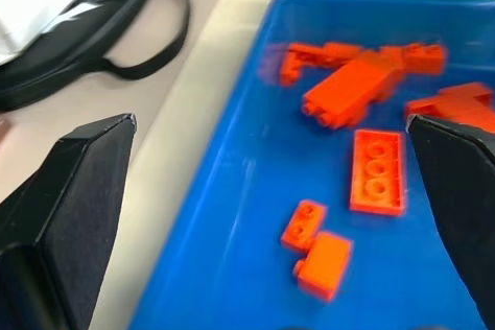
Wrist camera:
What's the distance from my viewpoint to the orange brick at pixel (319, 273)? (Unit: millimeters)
The orange brick at pixel (319, 273) sits 206 mm from the camera.

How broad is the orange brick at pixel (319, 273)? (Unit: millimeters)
The physical width of the orange brick at pixel (319, 273) comes out to 20 mm.

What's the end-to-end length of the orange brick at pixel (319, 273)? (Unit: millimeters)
Taking its longest dimension, the orange brick at pixel (319, 273) measures about 31 mm.

